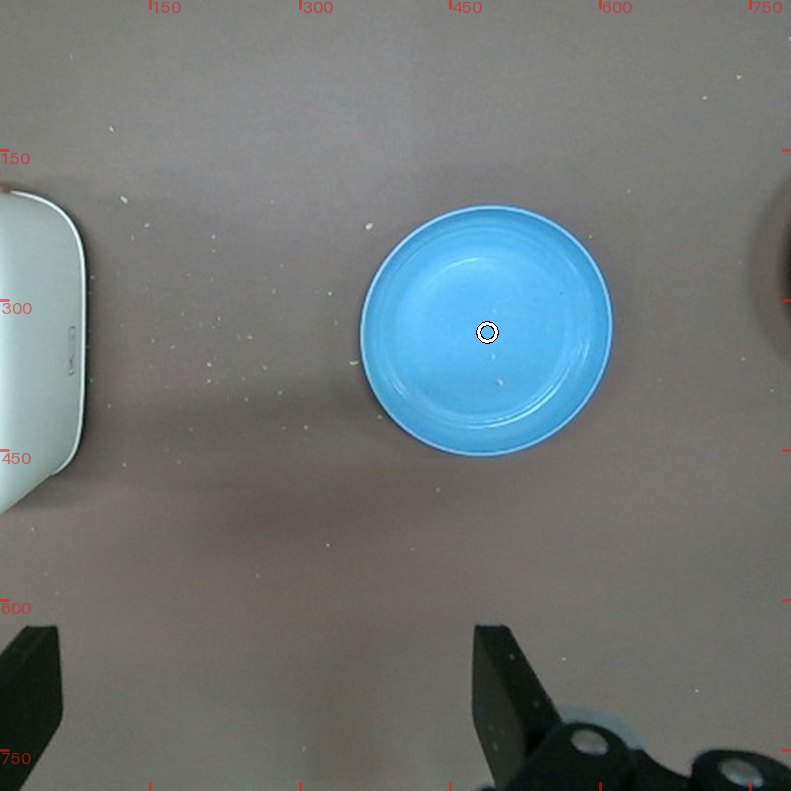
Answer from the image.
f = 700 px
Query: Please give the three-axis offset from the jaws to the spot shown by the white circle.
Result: 0.150 m right, 0.062 m up and 0.410 m forward.
